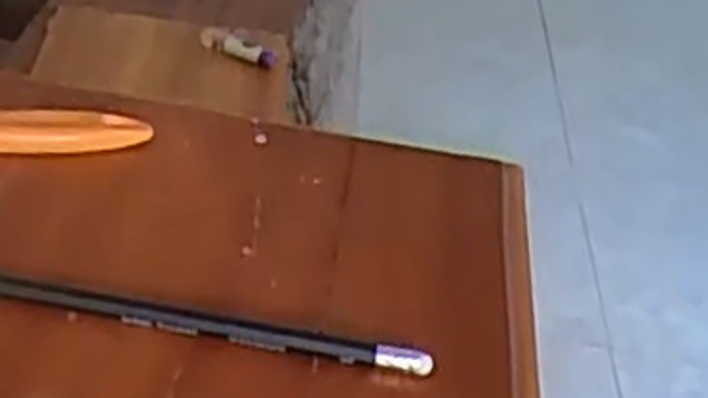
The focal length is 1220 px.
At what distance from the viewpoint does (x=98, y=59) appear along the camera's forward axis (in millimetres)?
1174

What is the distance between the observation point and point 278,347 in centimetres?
40.8

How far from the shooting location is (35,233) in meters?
0.448

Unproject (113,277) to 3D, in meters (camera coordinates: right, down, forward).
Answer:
(-0.085, 0.028, 0.427)

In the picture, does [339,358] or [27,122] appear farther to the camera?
[27,122]

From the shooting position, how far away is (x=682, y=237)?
1874 mm

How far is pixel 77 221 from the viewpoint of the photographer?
18.22 inches

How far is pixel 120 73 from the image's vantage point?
116.6 cm

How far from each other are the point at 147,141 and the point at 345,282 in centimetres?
11.6

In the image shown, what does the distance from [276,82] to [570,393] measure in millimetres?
615

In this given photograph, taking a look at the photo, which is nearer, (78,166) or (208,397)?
(208,397)

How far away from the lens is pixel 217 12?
1379 mm

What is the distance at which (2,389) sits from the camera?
1.220ft

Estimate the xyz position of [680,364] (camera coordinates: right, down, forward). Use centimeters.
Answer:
(41.6, 21.3, 163.2)

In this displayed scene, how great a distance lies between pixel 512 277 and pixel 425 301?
1.58 inches

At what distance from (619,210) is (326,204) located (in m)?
1.444

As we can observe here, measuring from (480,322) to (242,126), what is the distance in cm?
15.1

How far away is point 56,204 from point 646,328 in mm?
1329

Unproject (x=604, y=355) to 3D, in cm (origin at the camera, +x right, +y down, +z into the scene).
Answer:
(31.5, 19.9, 160.5)

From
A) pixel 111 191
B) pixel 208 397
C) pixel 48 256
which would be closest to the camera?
pixel 208 397

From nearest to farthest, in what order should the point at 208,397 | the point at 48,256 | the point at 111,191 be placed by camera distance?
1. the point at 208,397
2. the point at 48,256
3. the point at 111,191

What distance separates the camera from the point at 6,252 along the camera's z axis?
42.7 cm

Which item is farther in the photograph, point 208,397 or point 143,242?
point 143,242
